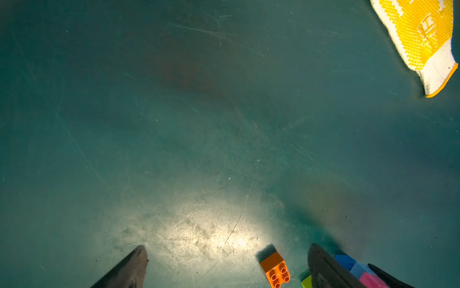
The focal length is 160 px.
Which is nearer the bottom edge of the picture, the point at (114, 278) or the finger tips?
the point at (114, 278)
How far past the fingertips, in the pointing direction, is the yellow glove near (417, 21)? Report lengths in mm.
232
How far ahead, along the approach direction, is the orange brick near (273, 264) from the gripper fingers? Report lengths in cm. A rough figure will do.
7
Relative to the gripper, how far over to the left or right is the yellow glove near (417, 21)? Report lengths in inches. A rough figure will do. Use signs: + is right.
+11
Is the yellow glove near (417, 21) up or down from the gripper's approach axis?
up
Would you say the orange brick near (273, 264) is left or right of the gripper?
right
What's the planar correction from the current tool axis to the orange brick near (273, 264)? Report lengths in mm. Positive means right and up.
(+66, -147)
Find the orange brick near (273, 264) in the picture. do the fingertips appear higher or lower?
higher
